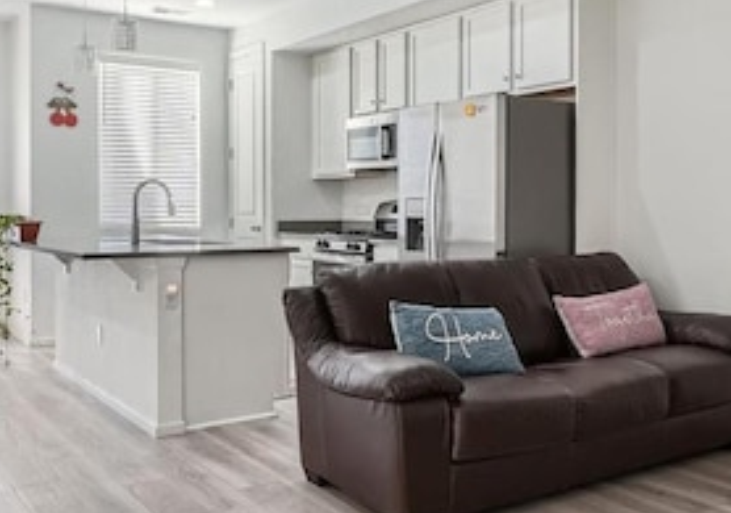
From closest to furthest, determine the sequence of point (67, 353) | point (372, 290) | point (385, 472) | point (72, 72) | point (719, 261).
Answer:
point (385, 472) < point (372, 290) < point (719, 261) < point (67, 353) < point (72, 72)

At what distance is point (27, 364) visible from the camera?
6176 millimetres

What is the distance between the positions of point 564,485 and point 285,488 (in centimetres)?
113

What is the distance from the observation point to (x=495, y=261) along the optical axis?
160 inches

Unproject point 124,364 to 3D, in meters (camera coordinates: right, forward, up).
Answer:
(-1.29, 4.69, -0.58)

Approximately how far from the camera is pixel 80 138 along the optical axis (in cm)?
702

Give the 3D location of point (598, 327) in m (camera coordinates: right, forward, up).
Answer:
(1.11, 3.96, -0.33)

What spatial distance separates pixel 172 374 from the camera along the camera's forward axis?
432cm

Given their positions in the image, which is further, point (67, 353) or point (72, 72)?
point (72, 72)

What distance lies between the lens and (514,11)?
489cm

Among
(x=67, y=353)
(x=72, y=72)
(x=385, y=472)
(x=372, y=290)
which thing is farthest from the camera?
(x=72, y=72)

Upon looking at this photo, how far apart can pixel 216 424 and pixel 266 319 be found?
1.97ft

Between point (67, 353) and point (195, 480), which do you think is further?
point (67, 353)

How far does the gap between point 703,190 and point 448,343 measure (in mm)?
1822

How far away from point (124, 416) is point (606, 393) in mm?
2601

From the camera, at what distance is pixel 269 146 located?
6.95m

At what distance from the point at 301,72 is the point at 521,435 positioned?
4681mm

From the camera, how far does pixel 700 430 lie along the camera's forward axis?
3.72 meters

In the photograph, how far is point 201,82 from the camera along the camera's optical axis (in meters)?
7.54

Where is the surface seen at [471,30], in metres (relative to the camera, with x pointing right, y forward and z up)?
(0.67, 5.20, 1.41)

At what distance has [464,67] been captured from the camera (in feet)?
17.3

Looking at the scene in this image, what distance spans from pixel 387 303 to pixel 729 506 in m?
1.58
